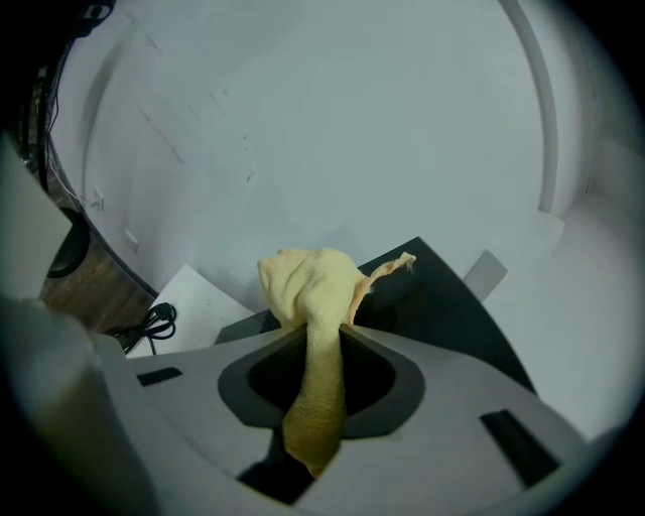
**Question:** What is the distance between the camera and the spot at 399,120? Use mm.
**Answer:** 253 mm, roughly.

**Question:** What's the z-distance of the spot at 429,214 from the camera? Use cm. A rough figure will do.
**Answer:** Roughly 38 cm from the viewpoint.

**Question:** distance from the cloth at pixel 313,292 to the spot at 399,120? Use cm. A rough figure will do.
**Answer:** I'd say 40 cm.

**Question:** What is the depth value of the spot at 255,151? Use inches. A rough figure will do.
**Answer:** Close to 11 in.

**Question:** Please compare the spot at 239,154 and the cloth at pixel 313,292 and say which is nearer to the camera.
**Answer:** The cloth at pixel 313,292 is closer.

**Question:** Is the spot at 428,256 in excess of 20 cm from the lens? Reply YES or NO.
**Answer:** NO

